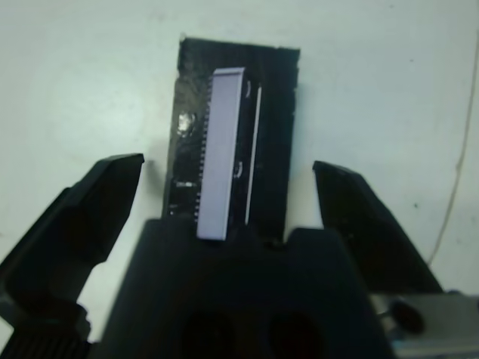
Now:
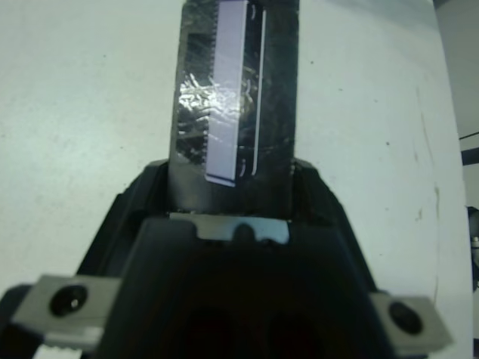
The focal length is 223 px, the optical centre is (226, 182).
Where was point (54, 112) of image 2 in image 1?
out of view
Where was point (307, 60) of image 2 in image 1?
out of view
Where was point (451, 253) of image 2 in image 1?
out of view
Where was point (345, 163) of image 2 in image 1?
out of view
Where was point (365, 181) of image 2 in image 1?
out of view
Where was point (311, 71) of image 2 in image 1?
out of view
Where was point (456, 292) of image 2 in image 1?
out of view
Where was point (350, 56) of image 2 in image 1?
out of view
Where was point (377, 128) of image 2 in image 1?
out of view
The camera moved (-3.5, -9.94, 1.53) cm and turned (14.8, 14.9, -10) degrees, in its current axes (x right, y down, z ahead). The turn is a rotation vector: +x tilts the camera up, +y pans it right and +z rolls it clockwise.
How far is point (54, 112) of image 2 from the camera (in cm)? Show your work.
In image 1: out of view, so can't triangulate
Depth ≈ 12.2 cm
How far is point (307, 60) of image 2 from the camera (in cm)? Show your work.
In image 1: out of view, so can't triangulate
Depth ≈ 18.3 cm
